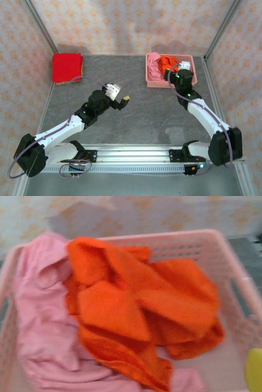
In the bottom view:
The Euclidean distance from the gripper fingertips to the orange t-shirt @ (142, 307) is 0.225 metres.
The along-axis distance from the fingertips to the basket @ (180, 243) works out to 0.317 metres.
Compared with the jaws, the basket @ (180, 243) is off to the right.
